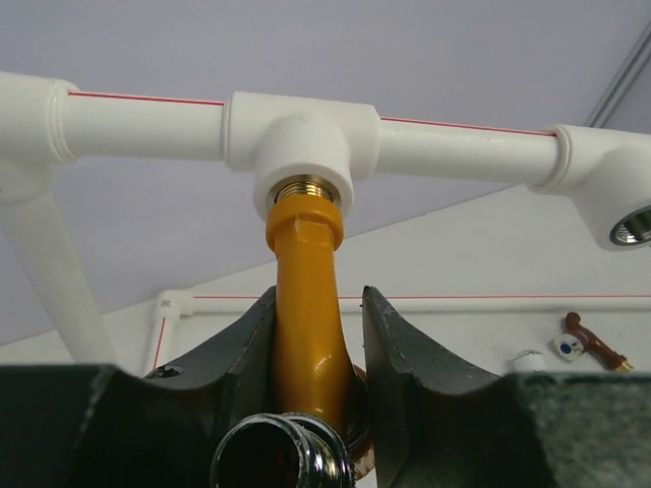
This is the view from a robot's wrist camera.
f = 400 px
* **lens-to-surface at (568, 257) distance (cm):** 73.8
* **the surface at (515, 209) distance from the surface at (84, 259) (cm):** 76.5
* **the surface at (387, 449) or the surface at (285, 89) farther away:** surface at (285, 89)
